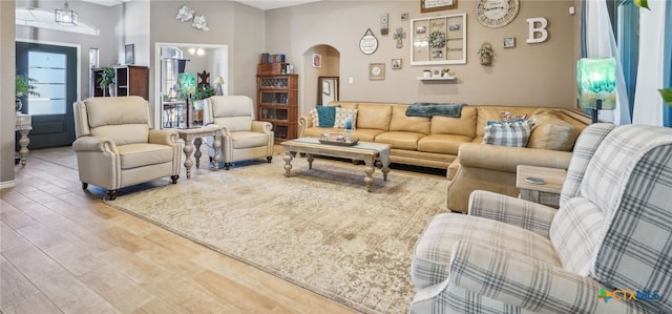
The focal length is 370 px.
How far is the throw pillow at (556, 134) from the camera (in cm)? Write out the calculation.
Opposite edges: (532, 128), (578, 135)
True span ≈ 34.9 cm
Span in pixels = √((578 − 532)² + (135 − 128)²) = 47 px
Distance = focal length × true span / span in pixels = 370 × 34.9 / 47 = 274.7 cm
